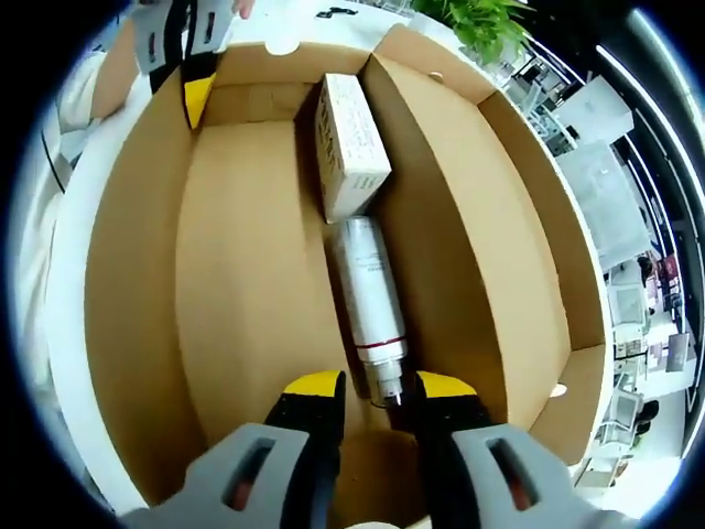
Which is farther out, the point at (x=220, y=170) or the point at (x=423, y=114)?
=> the point at (x=220, y=170)
I'm checking: the point at (x=365, y=400) further than 300mm from the camera? Answer yes or no.
=> no
Given the point at (x=213, y=107) and the point at (x=445, y=379), return the one farther from the camera.
=> the point at (x=213, y=107)
How far is it from the point at (x=445, y=379) over to the point at (x=365, y=400)?
=> 71mm
Which has the larger distance to the camera, the point at (x=441, y=299) or the point at (x=243, y=215)?
=> the point at (x=243, y=215)
Tell me the distance between the point at (x=220, y=170) and the point at (x=423, y=114).
=> 158mm
